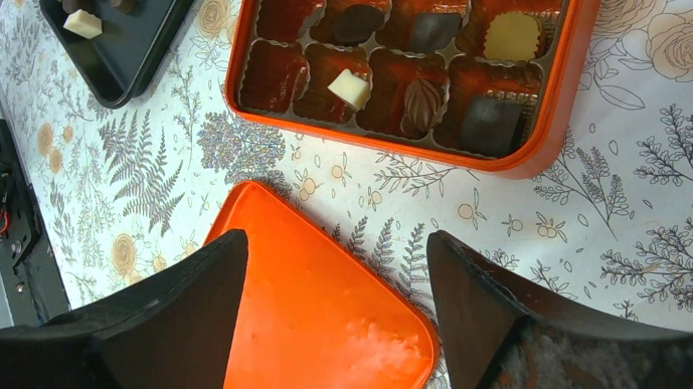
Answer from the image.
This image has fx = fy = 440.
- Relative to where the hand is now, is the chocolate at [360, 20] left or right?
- Right
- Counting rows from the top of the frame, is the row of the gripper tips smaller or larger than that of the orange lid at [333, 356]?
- Smaller
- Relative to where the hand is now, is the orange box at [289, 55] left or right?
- Left
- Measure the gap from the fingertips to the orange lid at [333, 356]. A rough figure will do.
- 16 cm
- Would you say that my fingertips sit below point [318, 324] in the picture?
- No
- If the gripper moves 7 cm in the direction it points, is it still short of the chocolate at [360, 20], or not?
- Yes
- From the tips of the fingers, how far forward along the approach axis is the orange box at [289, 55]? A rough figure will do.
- 16 cm
